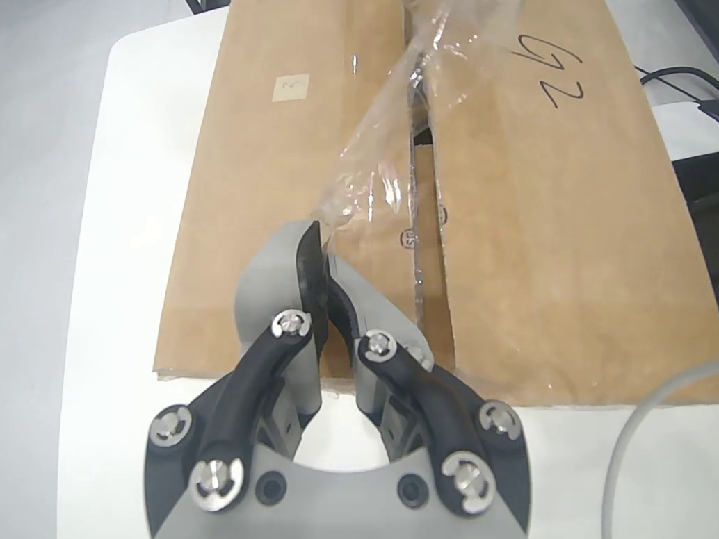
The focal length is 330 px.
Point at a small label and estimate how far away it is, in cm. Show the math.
Pixel: (289, 87)
Opposite edges: (274, 89), (308, 86)
Span in pixels = sqrt((308 - 274)^2 + (89 - 86)^2) = 34 px
Actual span ≈ 1.9 cm
Depth = focal length * actual span / span in pixels = 330 * 1.9 / 34 = 18.4 cm
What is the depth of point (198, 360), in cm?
13.9
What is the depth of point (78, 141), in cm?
130.6
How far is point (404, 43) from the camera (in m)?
0.173
